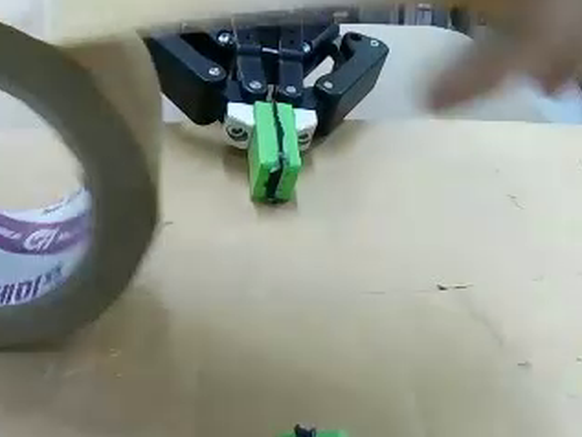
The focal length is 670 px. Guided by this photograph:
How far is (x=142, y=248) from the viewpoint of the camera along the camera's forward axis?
17.9cm

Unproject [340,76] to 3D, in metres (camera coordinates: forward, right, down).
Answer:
(0.303, 0.023, -0.066)

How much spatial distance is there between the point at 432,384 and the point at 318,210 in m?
0.10

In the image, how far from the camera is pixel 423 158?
0.30 m

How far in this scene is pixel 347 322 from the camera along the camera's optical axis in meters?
0.21

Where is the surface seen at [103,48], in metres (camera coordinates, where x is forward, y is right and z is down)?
(0.153, -0.044, -0.041)

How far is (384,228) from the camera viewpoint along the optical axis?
0.26 meters

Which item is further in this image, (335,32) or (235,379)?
(335,32)

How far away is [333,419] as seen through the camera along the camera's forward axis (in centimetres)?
18.2

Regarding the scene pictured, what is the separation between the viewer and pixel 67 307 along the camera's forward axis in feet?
0.63

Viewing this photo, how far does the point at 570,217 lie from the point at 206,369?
16.6cm

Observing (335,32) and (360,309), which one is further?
(335,32)

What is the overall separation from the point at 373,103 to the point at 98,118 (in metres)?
0.47

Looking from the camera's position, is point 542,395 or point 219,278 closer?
point 542,395

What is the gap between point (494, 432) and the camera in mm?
178

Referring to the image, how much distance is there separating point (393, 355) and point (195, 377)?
62mm

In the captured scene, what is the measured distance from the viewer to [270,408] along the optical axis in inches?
7.30
